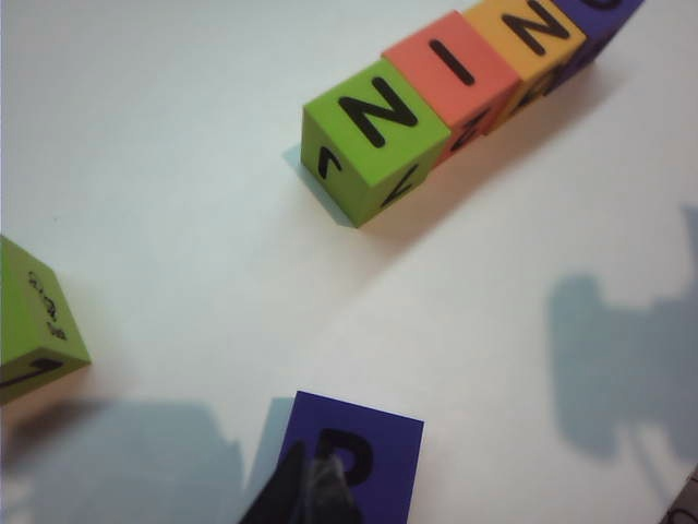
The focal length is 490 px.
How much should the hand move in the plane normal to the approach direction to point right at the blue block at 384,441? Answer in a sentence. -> You'd move 0.019 meters right and 0.071 meters down.
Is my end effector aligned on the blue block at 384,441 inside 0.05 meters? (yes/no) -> No
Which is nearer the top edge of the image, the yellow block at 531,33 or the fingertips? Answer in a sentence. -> The yellow block at 531,33 is closer to the top edge than the fingertips.
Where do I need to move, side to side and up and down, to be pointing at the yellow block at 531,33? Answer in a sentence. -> It needs 0.098 meters right and 0.058 meters up.
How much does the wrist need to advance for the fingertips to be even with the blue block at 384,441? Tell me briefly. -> Something like 0.068 meters.
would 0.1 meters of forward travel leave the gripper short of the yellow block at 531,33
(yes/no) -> Yes
